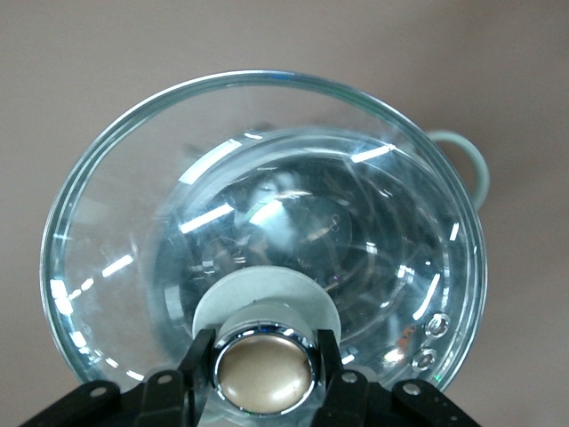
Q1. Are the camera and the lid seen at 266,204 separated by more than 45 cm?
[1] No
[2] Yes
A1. 1

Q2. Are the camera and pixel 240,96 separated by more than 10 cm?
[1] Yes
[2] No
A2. 1

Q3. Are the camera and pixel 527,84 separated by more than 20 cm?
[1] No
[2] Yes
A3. 2

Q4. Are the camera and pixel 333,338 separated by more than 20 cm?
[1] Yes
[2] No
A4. 2

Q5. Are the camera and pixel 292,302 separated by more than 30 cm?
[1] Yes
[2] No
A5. 2

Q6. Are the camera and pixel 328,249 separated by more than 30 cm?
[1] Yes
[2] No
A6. 2

